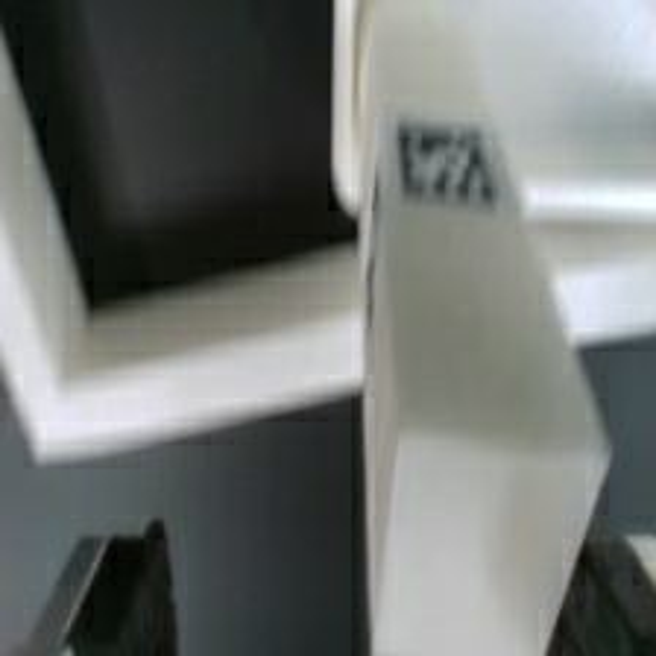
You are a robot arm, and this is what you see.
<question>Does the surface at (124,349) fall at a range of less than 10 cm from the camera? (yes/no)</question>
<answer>no</answer>
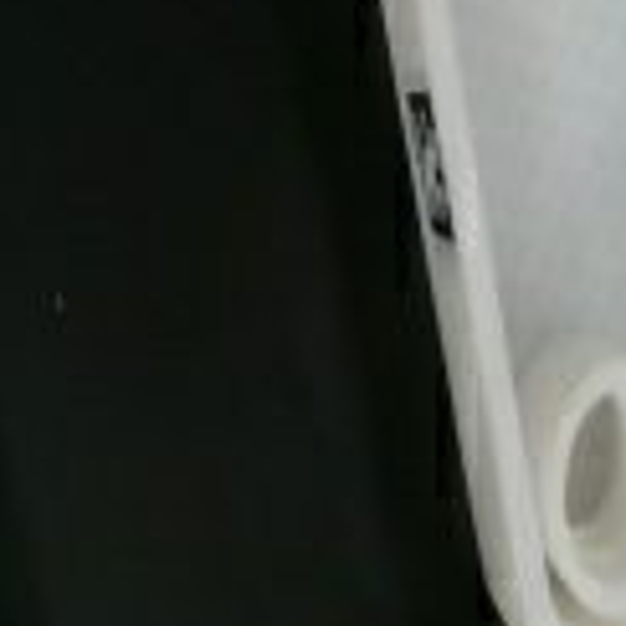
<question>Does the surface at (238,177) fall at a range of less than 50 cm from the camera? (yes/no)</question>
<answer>yes</answer>
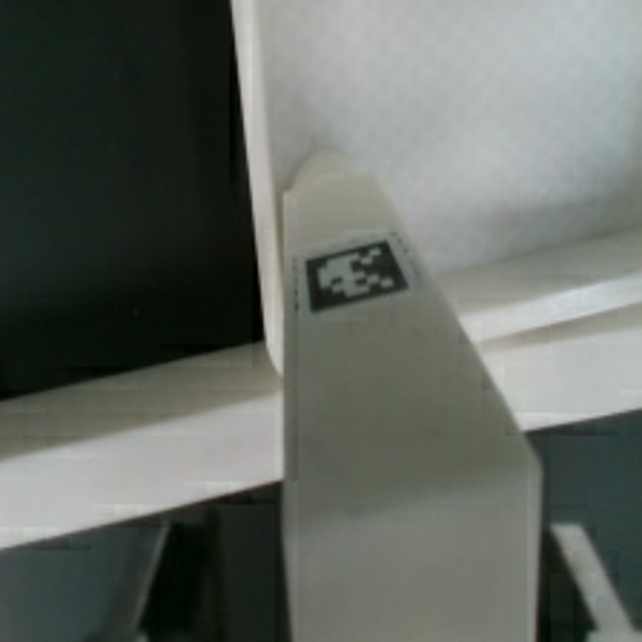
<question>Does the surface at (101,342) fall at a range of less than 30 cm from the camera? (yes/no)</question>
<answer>yes</answer>
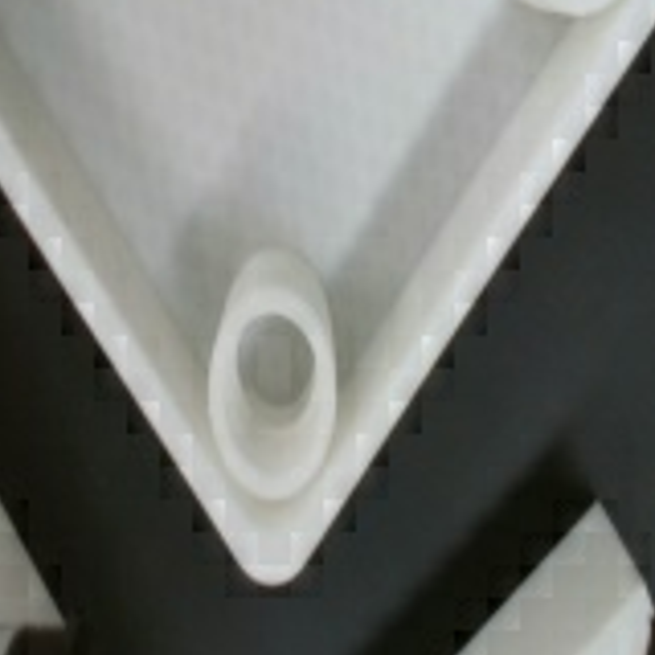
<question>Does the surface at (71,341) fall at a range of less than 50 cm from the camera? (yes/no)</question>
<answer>yes</answer>
